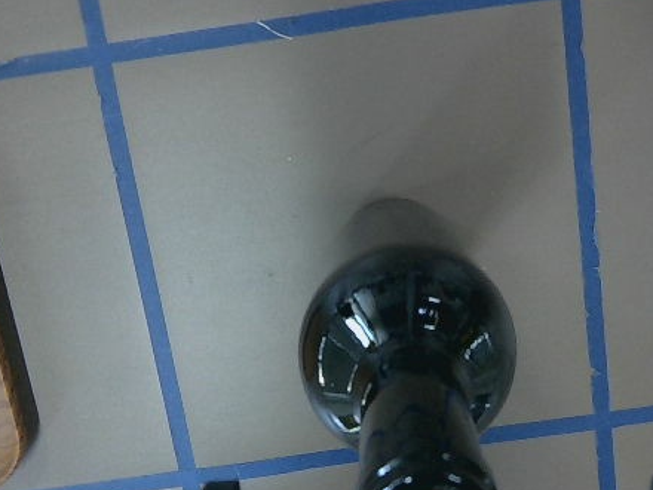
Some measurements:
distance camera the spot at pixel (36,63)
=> 14.5 inches.
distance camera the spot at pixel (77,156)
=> 14.8 inches.
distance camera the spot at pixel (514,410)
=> 15.1 inches.
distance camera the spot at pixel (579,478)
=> 15.3 inches.
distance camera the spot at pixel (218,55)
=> 14.2 inches.
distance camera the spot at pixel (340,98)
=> 14.1 inches.
